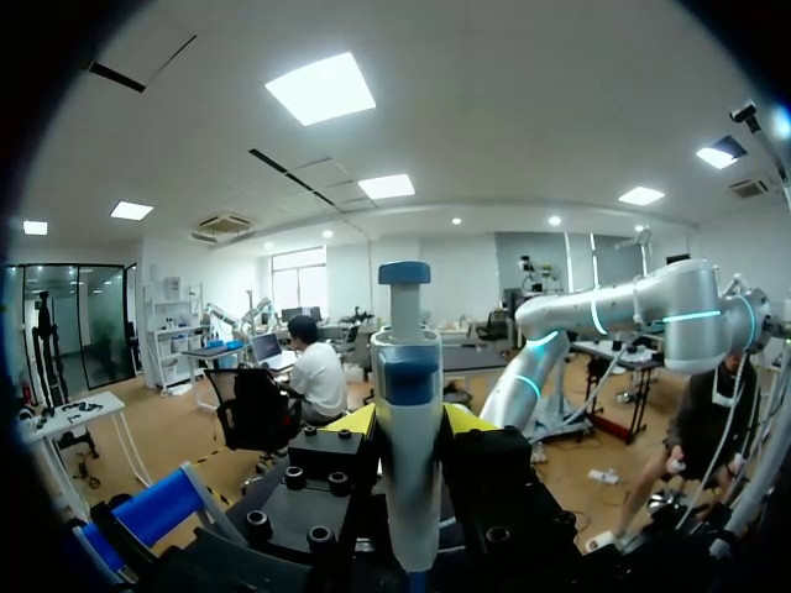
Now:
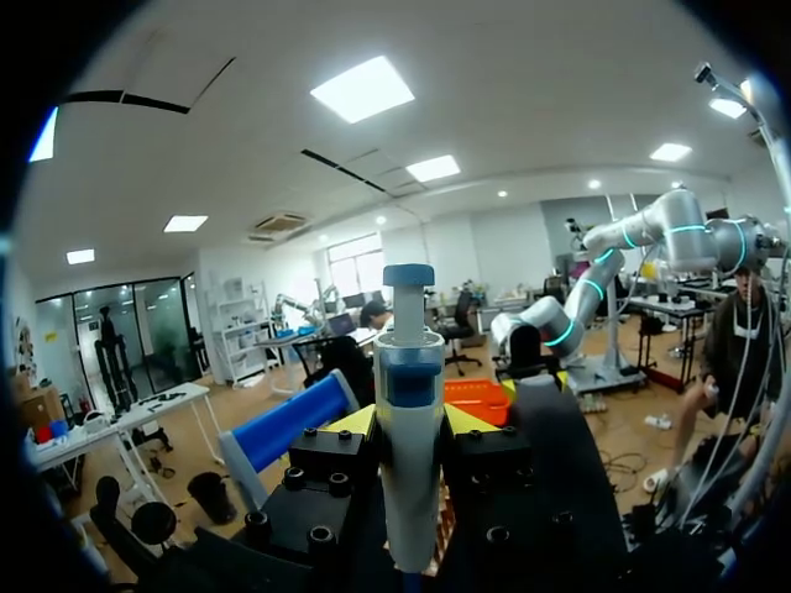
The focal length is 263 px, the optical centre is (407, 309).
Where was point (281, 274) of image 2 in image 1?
[221, 278]
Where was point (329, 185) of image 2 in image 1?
[277, 191]
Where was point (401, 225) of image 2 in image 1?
[347, 241]
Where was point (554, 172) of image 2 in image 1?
[514, 204]
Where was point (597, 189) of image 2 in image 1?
[556, 226]
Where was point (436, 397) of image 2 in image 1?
on the gripper
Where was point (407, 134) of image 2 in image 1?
[363, 145]
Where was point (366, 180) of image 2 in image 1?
[314, 191]
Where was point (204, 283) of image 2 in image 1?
[144, 277]
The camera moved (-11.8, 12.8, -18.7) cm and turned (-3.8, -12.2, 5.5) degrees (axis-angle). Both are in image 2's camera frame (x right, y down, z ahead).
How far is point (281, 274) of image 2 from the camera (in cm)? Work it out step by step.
In image 1: (221, 278)
Lens distortion: too large to triangulate
Depth by eye: about 538.3 cm
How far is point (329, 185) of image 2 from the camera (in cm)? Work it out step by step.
In image 1: (277, 191)
Lens distortion: too large to triangulate
Depth by eye: about 305.3 cm
